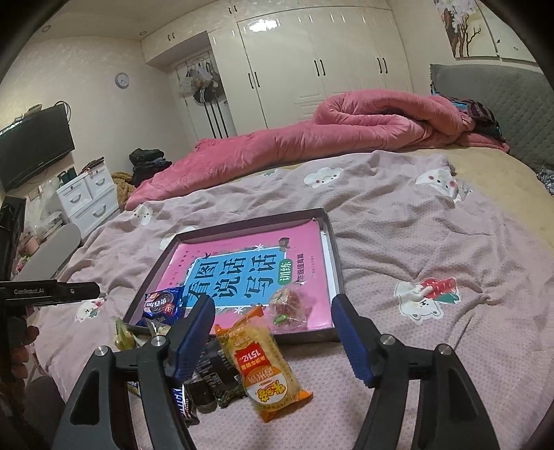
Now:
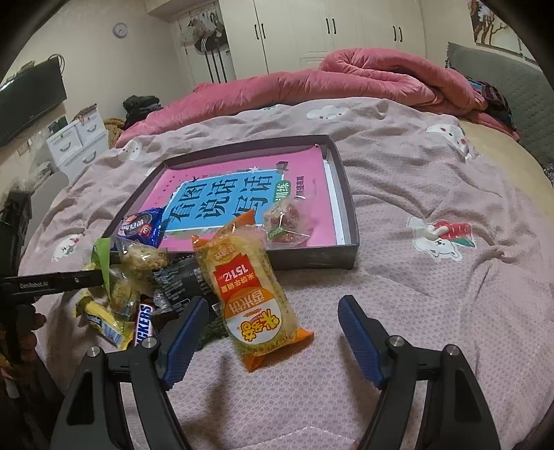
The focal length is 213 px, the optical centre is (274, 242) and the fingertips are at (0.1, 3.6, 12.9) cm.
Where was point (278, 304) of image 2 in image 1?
[284, 376]
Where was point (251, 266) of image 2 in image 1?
[262, 351]
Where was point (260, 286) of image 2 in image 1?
[270, 365]
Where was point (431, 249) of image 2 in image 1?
[414, 313]
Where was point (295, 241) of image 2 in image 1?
[296, 325]
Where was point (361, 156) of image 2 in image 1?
[353, 228]
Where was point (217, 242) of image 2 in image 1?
[235, 333]
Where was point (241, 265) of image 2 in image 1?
[255, 350]
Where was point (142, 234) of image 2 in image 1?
[167, 312]
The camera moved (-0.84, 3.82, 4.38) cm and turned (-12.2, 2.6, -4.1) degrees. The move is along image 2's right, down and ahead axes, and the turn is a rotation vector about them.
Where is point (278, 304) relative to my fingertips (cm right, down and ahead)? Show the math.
Same point in image 1: (284, 376)
Lens distortion: too large to triangulate
Depth by eye ≈ 12.4 cm
Right of the camera ≈ 0.2 cm
Down from the camera ≈ 3.8 cm
From the fingertips = (right, down, depth) − fingertips = (0.2, 3.8, 12.4) − (0.1, 3.6, 12.9) = (0.1, 0.2, -0.5) cm
Would the fingertips close on that exact spot? yes
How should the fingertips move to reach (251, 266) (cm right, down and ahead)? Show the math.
Same point in image 1: (262, 351)
Lens distortion: too large to triangulate
Depth by eye ≈ 13.0 cm
Right of the camera = (x − centre x) × depth / focal length = (251 − 274) × 13.0 / 213 = -1.4 cm
Down from the camera = (y − centre y) × depth / focal length = (266 − 242) × 13.0 / 213 = 1.5 cm
From the fingertips = (right, down, depth) − fingertips = (-1.4, 1.5, 13.0) − (0.1, 3.6, 12.9) = (-1.5, -2.1, 0.1) cm
Would the fingertips close on that exact spot? no
